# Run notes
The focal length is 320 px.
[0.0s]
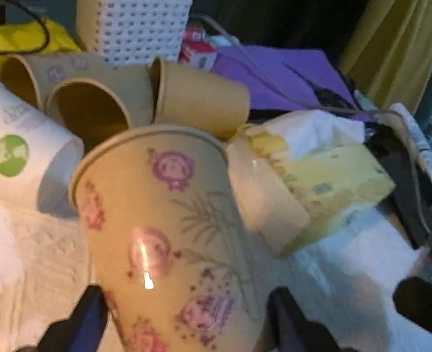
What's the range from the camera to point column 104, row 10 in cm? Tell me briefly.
24.0 centimetres from the camera.
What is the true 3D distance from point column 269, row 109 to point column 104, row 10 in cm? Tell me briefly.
approx 18.2 centimetres
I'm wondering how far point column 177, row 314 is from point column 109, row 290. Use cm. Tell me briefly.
Somewhere around 2.8 centimetres.
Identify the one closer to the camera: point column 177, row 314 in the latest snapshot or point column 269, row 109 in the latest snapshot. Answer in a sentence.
Point column 177, row 314 in the latest snapshot is in front.
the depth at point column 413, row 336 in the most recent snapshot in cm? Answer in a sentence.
It's about 19.5 centimetres away.
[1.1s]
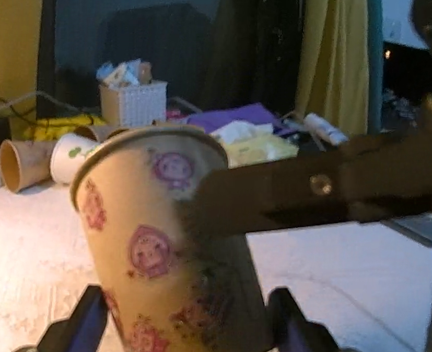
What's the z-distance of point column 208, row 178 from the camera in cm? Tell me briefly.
9.1 centimetres or so.
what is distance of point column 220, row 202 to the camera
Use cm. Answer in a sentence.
It's about 8.9 centimetres away.
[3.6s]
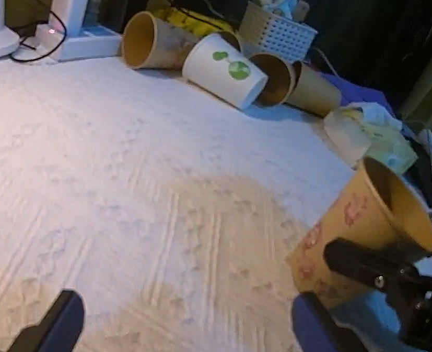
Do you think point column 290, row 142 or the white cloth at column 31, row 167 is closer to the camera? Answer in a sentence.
The white cloth at column 31, row 167 is closest.
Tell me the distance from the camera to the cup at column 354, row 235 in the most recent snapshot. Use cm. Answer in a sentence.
That's 15.4 centimetres.
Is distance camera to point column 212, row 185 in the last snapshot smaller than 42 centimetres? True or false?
True.
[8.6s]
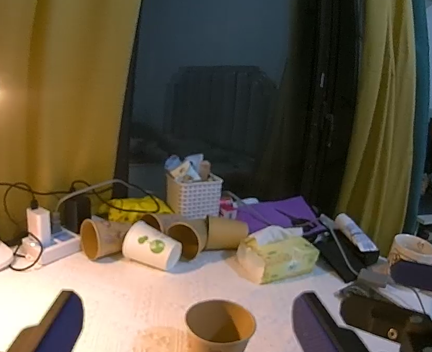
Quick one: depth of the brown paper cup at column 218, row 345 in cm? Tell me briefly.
About 25.8 centimetres.
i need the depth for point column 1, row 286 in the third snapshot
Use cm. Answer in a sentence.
It's roughly 11.8 centimetres from the lens.
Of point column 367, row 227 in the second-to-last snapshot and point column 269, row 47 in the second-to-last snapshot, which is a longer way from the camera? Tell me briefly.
Point column 269, row 47 in the second-to-last snapshot, by depth.
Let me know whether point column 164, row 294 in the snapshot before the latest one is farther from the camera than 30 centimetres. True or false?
False.
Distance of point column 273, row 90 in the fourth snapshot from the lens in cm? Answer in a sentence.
Point column 273, row 90 in the fourth snapshot sits about 115.8 centimetres away.
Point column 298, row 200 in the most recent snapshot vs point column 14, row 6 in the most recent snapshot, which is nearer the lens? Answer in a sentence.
The nearer one is point column 14, row 6 in the most recent snapshot.
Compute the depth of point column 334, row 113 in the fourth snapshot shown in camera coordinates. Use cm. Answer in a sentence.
I'd estimate 115.1 centimetres.
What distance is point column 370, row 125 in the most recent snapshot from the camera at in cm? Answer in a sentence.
The camera is 108.1 centimetres from point column 370, row 125 in the most recent snapshot.
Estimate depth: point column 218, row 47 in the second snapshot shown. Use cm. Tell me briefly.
Somewhere near 109.2 centimetres.
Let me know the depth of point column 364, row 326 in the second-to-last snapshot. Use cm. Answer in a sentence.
It's about 19.0 centimetres away.
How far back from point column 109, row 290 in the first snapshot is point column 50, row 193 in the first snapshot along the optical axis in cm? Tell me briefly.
Roughly 6.9 centimetres farther from the camera.
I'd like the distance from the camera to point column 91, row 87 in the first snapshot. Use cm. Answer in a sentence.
The camera is 19.6 centimetres from point column 91, row 87 in the first snapshot.
